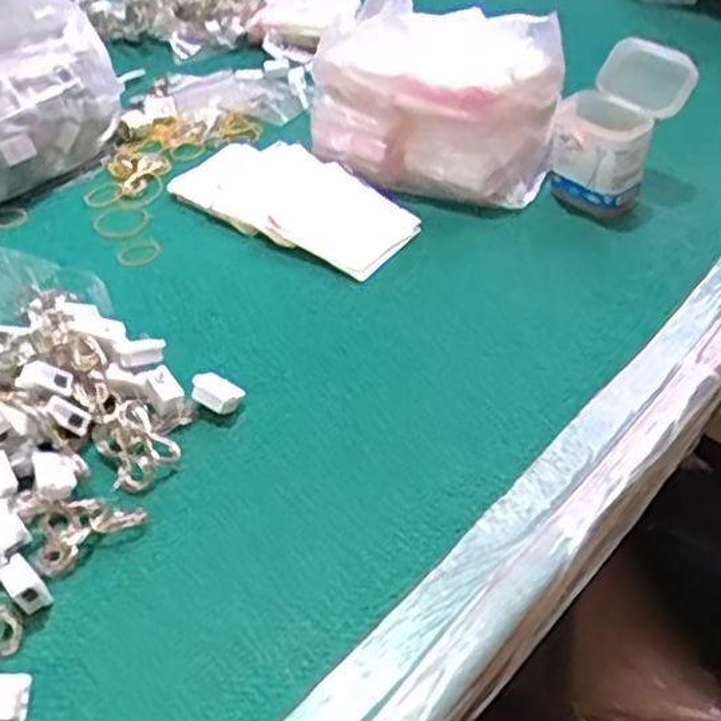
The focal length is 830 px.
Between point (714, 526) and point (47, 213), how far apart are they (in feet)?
2.159

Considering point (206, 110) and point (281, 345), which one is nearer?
point (281, 345)

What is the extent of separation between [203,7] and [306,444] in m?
0.649

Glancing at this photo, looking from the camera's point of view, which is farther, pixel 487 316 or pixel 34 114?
pixel 34 114

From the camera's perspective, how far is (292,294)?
575 millimetres

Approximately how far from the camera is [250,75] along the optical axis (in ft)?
2.721

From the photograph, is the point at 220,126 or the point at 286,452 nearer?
the point at 286,452

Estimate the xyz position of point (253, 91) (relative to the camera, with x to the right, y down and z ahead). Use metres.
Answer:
(-0.105, -0.264, 0.809)

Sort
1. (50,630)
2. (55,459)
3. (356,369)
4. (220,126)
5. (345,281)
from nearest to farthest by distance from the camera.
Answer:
(50,630) < (55,459) < (356,369) < (345,281) < (220,126)

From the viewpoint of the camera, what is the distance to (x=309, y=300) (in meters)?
0.570

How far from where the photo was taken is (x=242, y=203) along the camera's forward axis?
638 millimetres

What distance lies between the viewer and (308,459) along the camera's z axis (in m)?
0.466

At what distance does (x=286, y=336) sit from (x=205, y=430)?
9.1 cm

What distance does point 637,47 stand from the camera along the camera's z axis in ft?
1.982

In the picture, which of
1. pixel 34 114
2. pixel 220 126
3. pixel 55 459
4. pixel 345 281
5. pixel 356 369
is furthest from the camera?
pixel 220 126

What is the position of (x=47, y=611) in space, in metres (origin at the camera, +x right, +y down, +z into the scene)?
(-0.154, 0.124, 0.407)

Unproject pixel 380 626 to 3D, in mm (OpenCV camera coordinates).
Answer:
(9, 124, 390)

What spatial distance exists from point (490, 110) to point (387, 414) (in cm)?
25.3

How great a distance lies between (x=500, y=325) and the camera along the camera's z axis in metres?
0.533

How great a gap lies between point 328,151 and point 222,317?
0.629ft

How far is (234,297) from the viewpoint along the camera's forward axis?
579mm

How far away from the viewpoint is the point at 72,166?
2.365 feet

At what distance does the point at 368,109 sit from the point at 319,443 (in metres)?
0.301
